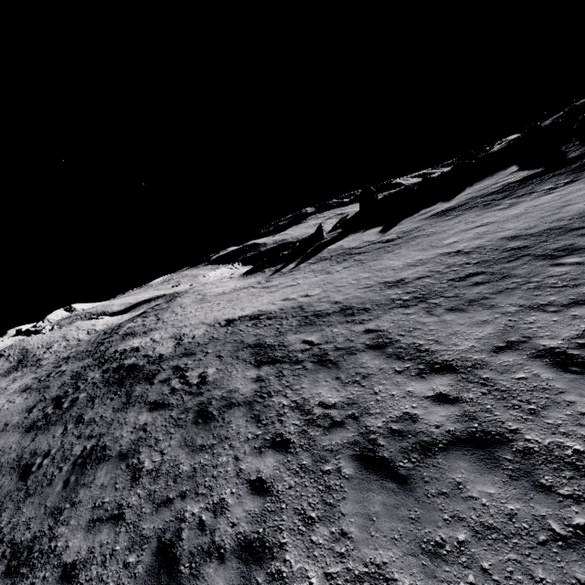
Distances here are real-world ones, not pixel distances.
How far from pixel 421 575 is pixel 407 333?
6.01m

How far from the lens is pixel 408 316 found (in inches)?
388

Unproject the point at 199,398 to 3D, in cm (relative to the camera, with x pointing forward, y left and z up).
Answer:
(1017, 323, -367)

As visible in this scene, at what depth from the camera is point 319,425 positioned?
6750mm

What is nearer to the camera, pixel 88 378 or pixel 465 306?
pixel 465 306

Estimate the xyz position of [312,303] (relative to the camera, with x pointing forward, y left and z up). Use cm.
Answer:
(1552, -104, -56)

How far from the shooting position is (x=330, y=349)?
9.83 m

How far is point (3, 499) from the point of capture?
889cm

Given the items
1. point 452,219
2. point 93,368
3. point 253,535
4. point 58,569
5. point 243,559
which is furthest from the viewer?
point 452,219

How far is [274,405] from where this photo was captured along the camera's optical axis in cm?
816

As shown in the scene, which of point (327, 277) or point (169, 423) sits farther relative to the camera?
point (327, 277)

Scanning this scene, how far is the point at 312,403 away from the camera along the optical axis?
7.61 meters

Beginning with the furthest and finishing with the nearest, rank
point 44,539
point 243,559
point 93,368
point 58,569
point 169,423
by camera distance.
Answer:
point 93,368
point 169,423
point 44,539
point 58,569
point 243,559

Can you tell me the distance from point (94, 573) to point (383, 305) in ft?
35.1

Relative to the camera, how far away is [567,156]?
23.3m

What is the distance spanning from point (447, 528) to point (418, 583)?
758 mm

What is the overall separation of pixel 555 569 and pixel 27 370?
3831cm

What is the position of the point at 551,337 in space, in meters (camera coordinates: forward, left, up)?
(6.30, -5.58, -0.97)

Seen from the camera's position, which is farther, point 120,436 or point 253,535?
point 120,436

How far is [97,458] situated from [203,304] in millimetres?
17735

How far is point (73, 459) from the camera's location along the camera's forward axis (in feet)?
31.0

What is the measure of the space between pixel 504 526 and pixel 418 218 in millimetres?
29872

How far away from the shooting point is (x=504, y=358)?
248 inches
